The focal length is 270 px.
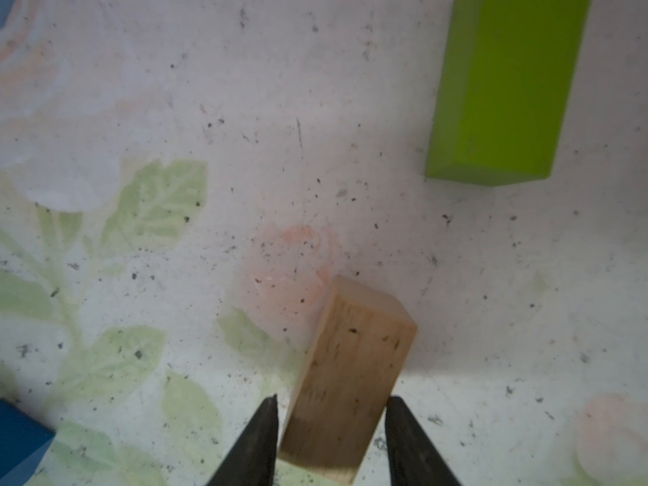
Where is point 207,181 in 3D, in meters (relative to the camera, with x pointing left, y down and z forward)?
(0.047, -0.023, 0.113)

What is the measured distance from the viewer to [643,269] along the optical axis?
0.108m

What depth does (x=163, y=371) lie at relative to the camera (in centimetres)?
12.3

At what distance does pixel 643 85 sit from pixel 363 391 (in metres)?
0.149

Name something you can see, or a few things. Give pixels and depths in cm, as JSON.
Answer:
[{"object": "plain wood block", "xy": [354, 344], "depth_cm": 8.6}, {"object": "green block", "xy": [501, 88], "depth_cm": 7.8}]

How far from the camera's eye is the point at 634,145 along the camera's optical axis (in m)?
0.104

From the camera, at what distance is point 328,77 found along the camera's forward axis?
0.107 m

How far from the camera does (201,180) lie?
0.113m

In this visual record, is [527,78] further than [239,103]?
No

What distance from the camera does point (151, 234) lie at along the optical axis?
11.7 centimetres

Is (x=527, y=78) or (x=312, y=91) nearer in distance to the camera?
(x=527, y=78)

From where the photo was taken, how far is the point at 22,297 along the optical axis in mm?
122

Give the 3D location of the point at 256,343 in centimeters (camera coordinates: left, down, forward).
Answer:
(3.0, 4.2, 11.9)

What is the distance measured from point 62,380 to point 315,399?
12.3cm

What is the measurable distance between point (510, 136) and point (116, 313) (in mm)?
162

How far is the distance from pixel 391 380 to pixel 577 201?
0.330 ft

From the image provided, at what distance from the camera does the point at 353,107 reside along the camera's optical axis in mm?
107

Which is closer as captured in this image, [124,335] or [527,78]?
[527,78]
